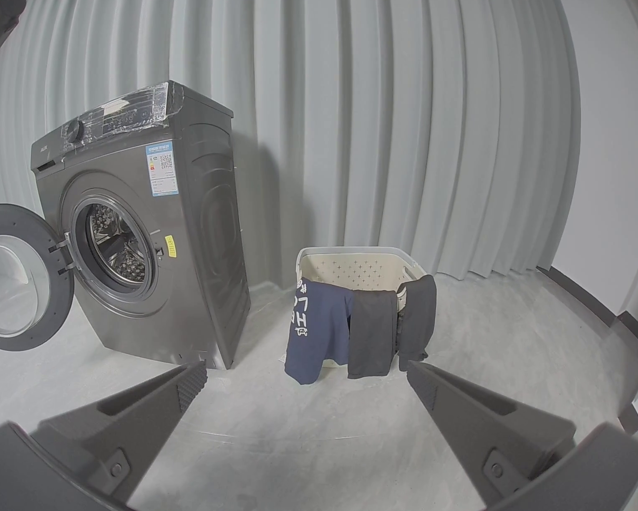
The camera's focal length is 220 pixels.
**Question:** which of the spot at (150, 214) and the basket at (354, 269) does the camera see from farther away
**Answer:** The basket at (354, 269).

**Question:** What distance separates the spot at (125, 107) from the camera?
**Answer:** 11.6 in.

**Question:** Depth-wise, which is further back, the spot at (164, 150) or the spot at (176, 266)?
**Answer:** The spot at (176, 266).

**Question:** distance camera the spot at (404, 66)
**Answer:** 29.6 in.

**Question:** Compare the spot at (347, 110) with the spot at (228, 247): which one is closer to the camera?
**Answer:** The spot at (228, 247).

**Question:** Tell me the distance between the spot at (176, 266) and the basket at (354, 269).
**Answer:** 23.3 in.

